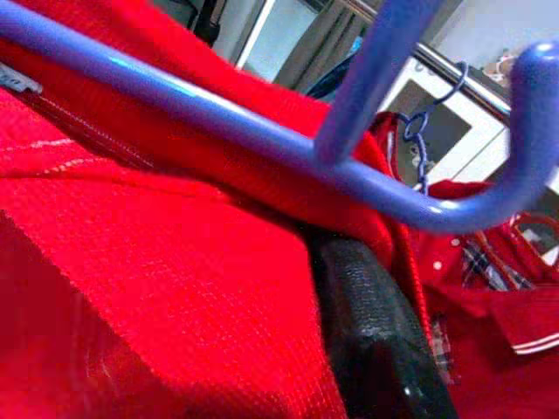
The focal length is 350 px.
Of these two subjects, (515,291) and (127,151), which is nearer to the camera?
(127,151)

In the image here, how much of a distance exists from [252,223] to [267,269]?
0.011 m

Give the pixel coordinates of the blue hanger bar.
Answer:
(219, 132)

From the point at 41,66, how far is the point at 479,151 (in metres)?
1.093

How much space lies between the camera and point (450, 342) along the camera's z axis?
16.62 inches

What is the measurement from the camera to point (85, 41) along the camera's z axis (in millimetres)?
64

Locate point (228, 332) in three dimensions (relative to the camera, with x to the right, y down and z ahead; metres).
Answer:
(-0.008, 0.019, 0.052)

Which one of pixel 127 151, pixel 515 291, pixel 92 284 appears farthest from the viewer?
pixel 515 291

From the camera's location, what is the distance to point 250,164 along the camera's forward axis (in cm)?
6.6

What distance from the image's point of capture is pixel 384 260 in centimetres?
7.4

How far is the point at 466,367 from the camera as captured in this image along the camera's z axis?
0.394 meters

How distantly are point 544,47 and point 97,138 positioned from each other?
0.271 feet

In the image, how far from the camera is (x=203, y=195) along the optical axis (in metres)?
0.066

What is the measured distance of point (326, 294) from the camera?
63 mm

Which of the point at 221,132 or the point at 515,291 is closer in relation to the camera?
the point at 221,132

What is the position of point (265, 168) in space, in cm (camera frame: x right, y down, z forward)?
(-0.3, -0.7, 6.5)

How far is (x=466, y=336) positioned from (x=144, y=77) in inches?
18.03

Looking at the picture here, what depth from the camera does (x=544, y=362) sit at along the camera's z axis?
1.087 ft
